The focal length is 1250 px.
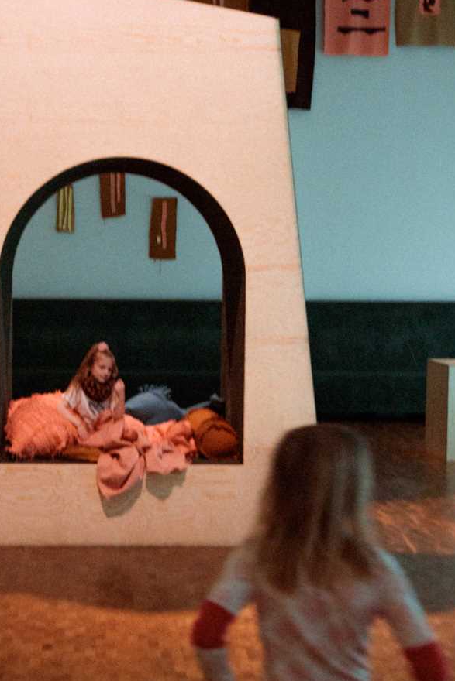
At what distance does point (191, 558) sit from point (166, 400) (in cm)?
259

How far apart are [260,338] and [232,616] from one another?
3.49 m

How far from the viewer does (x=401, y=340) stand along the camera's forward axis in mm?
10139

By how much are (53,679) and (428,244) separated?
7.11 m

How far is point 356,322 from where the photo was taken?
398 inches

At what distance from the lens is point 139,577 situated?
5.11 metres

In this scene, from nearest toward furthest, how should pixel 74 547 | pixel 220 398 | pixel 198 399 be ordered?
pixel 74 547 → pixel 220 398 → pixel 198 399

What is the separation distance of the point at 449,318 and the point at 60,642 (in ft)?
21.4

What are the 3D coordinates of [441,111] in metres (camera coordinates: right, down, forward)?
(1.73, -1.86, 10.32)

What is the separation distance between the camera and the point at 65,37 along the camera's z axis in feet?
18.1

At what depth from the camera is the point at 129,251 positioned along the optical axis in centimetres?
1014

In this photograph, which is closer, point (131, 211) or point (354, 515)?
point (354, 515)

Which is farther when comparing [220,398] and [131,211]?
[131,211]

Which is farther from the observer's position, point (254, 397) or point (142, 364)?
point (142, 364)

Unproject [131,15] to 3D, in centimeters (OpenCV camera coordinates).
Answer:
(-43, -145, 556)

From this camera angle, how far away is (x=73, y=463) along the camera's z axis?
561cm

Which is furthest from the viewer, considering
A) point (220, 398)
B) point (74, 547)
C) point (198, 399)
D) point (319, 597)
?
point (198, 399)

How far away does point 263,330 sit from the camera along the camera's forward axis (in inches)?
219

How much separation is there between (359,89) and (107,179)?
2.17 metres

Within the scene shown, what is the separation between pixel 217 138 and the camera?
5.59 m

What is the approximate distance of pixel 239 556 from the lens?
210 centimetres

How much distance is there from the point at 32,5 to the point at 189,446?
2192 mm

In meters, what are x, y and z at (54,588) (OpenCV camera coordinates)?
(-0.69, 0.99, 4.91)
